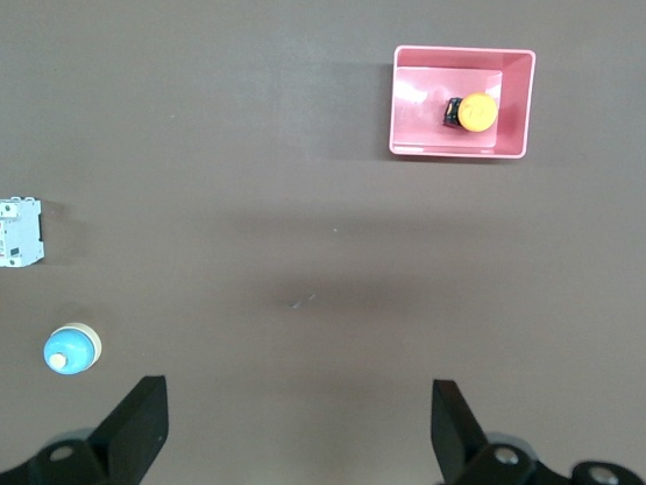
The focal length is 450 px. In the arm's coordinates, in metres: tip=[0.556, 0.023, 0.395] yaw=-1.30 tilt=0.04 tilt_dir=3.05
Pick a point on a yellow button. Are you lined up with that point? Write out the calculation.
Yellow button: pixel (476, 113)
Where the gripper would land: (326, 224)
Offset right in the image ≈ 0.155 m
Offset up in the image ≈ 0.125 m
Image right, in the arm's axes = (cos(yaw), sin(yaw)) = (cos(-1.30), sin(-1.30)) = (0.267, -0.964)
Image up, in the arm's axes = (-sin(yaw), cos(yaw)) = (0.964, 0.267)
Move = offset right × image right + offset up × image up = 0.155 × (0.267, -0.964) + 0.125 × (0.964, 0.267) = (0.162, -0.116) m
New position = tip + move = (0.556, 0.023) + (0.162, -0.116) = (0.718, -0.093) m
Distance to move = √(0.162² + (-0.116)²) = 0.199 m
Lined up (within 0.02 m)? 0.199 ≥ 0.02, so no
